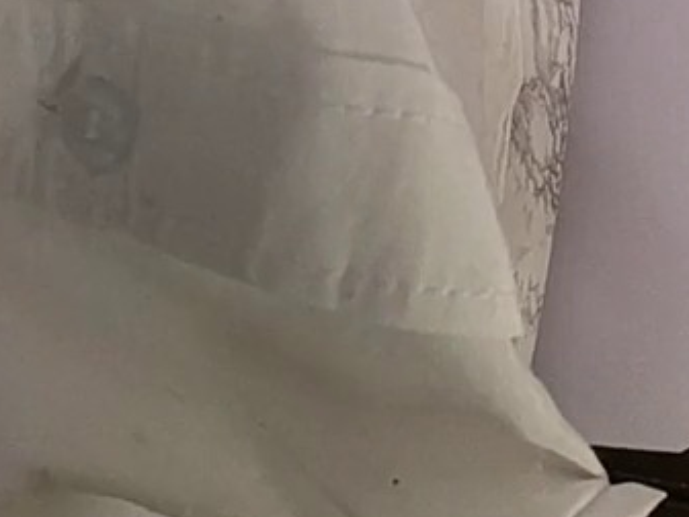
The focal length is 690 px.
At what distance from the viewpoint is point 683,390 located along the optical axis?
69.9cm

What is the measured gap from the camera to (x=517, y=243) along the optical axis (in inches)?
22.97

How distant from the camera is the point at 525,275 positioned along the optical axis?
640mm

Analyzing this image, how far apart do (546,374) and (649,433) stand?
139mm

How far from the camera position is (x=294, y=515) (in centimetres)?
11.5

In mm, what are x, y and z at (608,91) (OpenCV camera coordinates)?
(304, -192, 744)

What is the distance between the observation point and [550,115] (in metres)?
0.644

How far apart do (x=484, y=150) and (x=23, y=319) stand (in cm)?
37.7

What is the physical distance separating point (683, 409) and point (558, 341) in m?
0.166

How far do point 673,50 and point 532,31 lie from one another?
0.959 ft

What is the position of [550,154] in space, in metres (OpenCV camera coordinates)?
(0.205, -0.103, 0.663)

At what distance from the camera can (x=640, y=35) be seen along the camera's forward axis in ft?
2.384

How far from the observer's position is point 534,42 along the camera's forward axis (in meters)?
0.545

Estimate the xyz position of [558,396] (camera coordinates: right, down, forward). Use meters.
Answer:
(0.247, 0.159, 0.762)

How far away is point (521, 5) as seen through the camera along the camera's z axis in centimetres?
49.4

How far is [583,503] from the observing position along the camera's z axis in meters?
0.099
